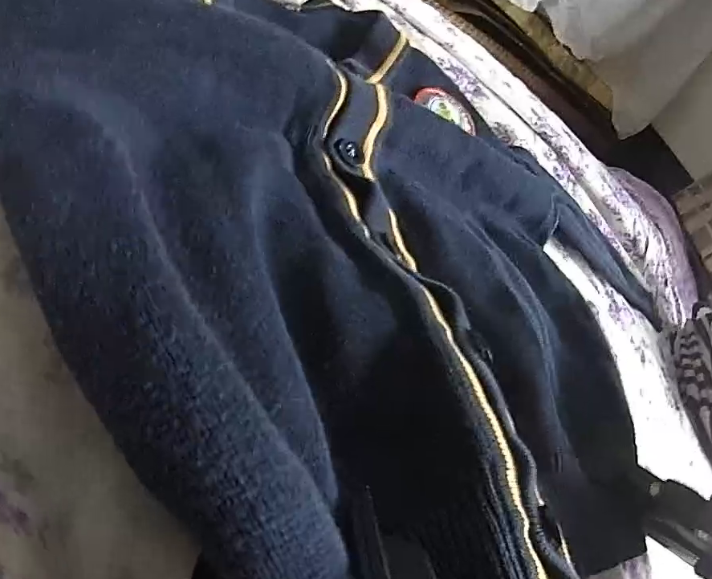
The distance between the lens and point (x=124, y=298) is nine centimetres.
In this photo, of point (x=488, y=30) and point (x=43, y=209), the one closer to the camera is point (x=43, y=209).
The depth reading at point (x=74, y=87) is thirteen centimetres.
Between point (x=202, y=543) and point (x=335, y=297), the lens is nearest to point (x=202, y=543).
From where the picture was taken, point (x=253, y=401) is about nine centimetres away.
